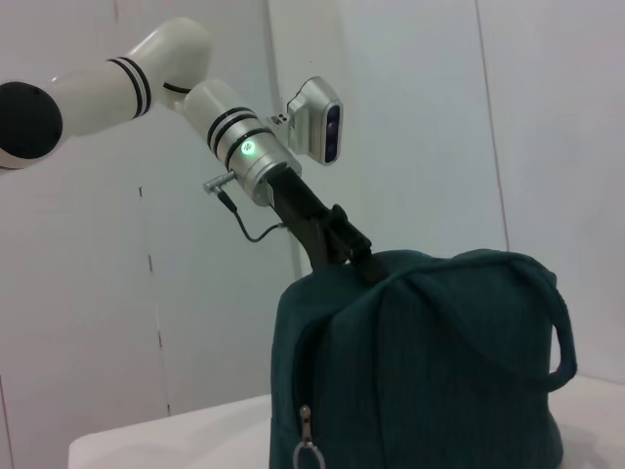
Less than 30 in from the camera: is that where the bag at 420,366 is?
Yes.
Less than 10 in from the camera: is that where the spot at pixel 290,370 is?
No.
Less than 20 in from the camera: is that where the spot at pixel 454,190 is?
No.
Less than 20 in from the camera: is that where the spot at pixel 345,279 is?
Yes.
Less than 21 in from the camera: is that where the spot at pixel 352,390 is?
Yes.
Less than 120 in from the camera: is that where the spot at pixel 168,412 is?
Yes.
